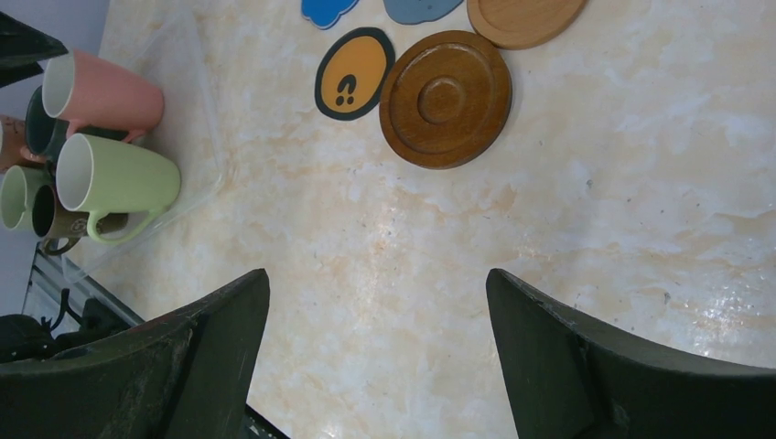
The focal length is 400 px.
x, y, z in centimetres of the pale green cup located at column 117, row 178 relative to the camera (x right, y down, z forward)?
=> [-28.3, -4.5, 40.9]
